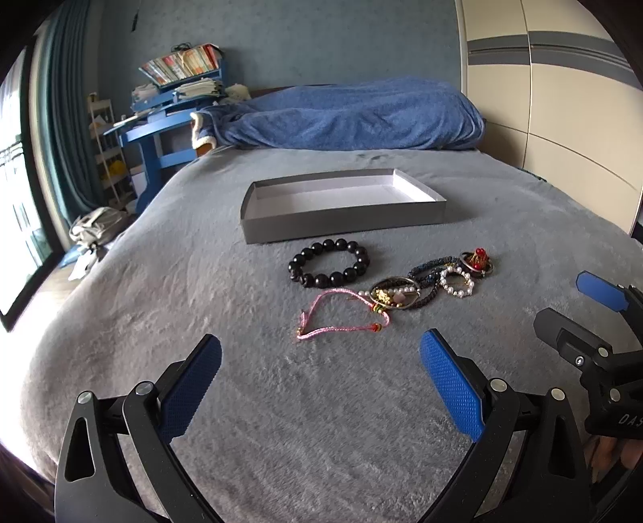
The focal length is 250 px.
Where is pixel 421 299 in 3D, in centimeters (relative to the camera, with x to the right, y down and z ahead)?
(9.5, 3.2, 22.1)

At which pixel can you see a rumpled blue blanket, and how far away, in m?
(345, 120), 0.951 m

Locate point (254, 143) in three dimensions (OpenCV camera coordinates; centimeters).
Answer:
(-29.7, -54.3, 97.2)

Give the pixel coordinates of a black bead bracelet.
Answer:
(328, 263)

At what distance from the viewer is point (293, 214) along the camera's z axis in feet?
0.97

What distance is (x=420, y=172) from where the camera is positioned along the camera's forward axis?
59.7 centimetres

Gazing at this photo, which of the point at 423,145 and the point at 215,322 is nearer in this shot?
the point at 215,322

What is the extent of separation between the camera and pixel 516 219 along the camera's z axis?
36.0 cm

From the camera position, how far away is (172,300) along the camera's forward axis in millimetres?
233

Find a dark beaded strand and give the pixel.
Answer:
(428,277)

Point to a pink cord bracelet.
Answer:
[342, 314]

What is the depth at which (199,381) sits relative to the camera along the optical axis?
84 millimetres

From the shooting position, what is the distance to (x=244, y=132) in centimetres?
94.6

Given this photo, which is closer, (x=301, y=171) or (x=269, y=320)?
(x=269, y=320)

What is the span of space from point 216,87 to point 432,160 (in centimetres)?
118.1

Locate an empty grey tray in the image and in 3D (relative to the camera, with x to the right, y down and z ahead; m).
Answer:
[345, 227], at (0.031, -0.051, 0.320)

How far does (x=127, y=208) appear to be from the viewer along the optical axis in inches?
58.50

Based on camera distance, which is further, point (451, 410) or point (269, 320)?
point (269, 320)

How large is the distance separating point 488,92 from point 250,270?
212.2 centimetres

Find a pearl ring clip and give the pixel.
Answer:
(457, 282)

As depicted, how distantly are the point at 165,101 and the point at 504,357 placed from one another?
81.63 inches

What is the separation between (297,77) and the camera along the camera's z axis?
142.3cm

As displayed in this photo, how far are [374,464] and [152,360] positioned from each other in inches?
7.46
